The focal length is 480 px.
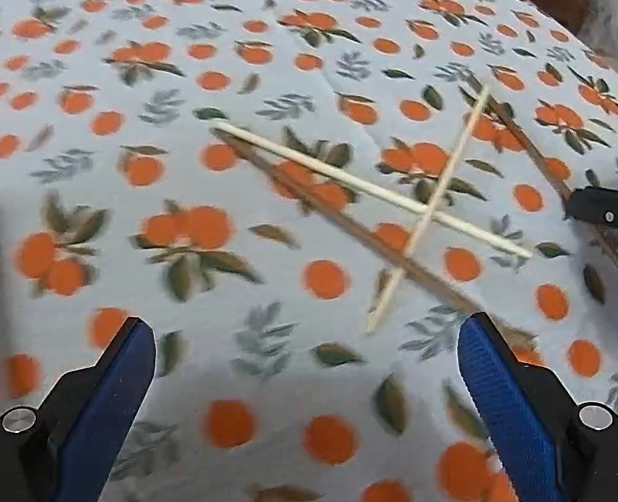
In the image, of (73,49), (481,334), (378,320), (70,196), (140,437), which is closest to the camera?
(481,334)

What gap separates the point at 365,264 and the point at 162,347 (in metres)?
0.10

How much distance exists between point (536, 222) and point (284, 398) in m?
0.17

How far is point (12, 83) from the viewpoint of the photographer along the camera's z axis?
0.28m

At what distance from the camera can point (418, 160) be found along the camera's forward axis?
0.903 ft

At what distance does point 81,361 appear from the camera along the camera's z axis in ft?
0.62

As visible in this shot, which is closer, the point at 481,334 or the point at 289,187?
the point at 481,334

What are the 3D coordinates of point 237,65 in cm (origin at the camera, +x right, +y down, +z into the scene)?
(-5.0, -12.8, 31.2)

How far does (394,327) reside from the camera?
0.703 feet

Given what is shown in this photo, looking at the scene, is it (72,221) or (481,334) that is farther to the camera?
(72,221)

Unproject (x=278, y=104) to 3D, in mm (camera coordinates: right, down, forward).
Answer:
(-20, -93, 292)

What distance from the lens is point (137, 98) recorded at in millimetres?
284

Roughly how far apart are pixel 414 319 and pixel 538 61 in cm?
28.8

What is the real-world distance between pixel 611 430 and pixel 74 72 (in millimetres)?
355

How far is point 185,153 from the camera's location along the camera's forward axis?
0.26 meters

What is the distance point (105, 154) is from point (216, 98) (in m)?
0.08

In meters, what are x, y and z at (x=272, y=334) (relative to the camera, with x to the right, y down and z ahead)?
(-0.016, 0.037, 0.207)

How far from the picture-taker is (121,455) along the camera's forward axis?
0.17 m

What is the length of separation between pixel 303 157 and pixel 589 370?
0.633 feet

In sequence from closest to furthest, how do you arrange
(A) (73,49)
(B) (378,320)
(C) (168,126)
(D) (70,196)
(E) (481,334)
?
1. (E) (481,334)
2. (B) (378,320)
3. (D) (70,196)
4. (C) (168,126)
5. (A) (73,49)

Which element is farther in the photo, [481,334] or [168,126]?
[168,126]

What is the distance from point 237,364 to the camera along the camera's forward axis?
7.81 inches

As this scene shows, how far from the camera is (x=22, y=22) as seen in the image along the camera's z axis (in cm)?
33.4
